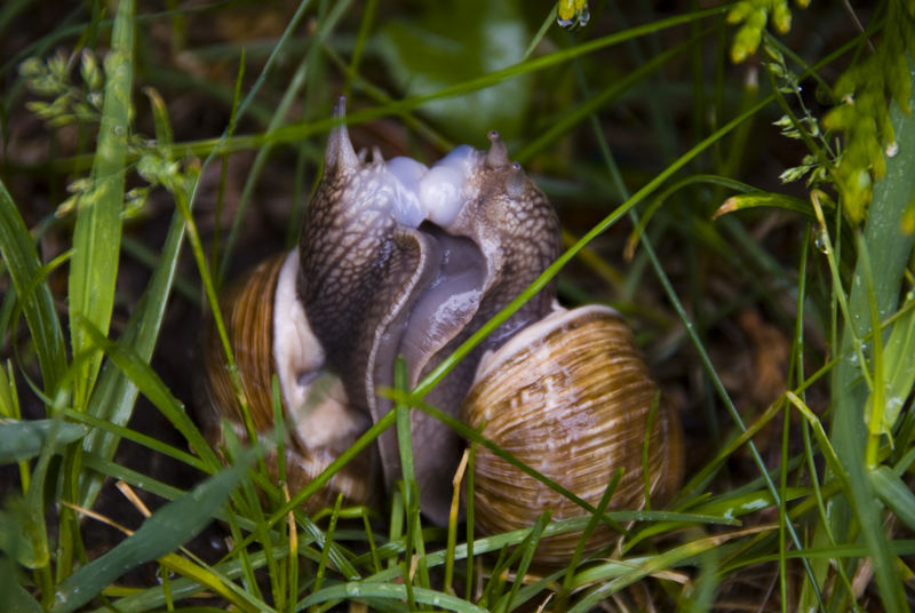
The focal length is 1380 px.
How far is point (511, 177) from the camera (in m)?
0.203
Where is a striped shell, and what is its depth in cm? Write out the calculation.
Location: (569, 427)
Edge pixels: (539, 562), (598, 305)
Size in pixels = √((598 − 539)² + (562 − 305)²) = 264 px
Real size ≈ 3.8 cm
Distance from the camera = focal length × real size ÷ size in pixels = 1380 × 3.8 ÷ 264 = 19.9 cm
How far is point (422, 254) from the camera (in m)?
0.206
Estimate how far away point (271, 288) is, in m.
0.213
